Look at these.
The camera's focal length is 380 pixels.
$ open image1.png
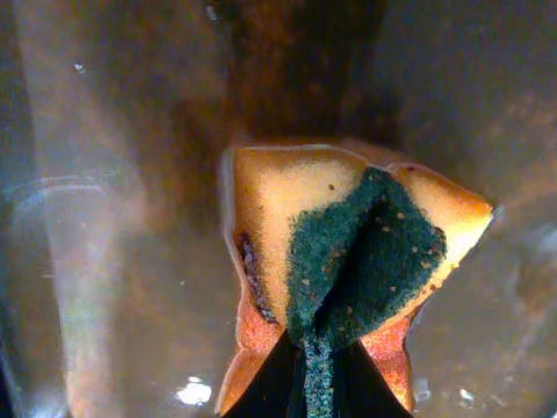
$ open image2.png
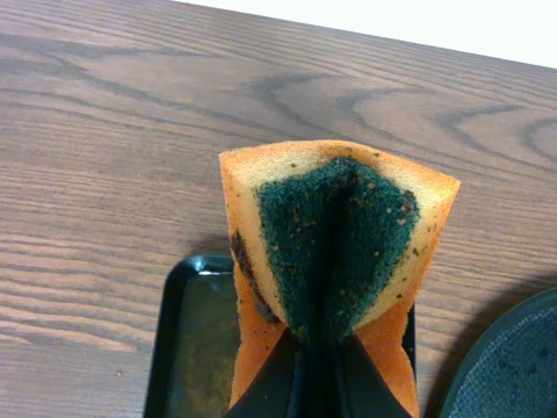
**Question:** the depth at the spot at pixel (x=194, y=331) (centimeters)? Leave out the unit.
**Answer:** 30.6

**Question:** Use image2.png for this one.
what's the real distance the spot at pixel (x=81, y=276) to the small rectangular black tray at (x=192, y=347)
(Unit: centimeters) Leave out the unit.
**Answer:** 10.7

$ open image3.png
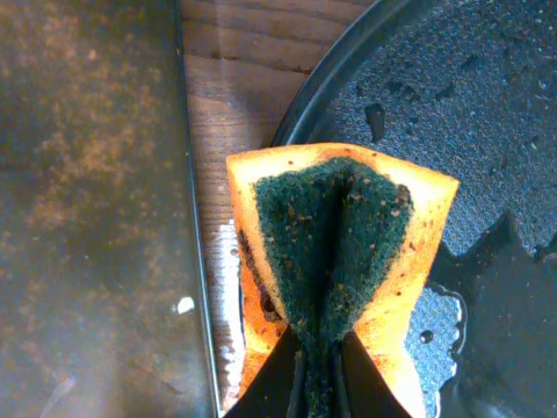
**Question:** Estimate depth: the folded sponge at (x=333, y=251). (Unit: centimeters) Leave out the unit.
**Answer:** 8.5

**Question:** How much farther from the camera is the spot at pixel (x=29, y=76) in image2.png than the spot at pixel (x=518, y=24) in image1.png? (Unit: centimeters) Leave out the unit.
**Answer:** 31.2

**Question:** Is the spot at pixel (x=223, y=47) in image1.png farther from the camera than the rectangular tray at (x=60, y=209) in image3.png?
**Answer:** nope

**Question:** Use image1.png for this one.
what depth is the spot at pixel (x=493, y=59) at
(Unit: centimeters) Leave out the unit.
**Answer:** 7.3

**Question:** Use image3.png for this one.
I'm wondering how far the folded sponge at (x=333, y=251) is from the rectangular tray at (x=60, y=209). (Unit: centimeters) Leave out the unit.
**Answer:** 15.5

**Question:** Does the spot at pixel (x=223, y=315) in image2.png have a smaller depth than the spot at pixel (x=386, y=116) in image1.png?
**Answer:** nope

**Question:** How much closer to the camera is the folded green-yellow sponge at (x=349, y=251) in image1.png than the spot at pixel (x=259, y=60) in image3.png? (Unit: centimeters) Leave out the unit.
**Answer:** 10.7

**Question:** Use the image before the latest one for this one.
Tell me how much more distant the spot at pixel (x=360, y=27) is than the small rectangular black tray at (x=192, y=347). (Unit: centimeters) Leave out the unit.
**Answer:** 10.4

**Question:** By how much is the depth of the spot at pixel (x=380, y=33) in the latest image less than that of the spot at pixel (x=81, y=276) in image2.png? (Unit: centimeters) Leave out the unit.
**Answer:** 14.4

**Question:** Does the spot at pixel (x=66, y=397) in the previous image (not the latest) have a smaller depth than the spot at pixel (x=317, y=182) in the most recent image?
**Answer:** nope

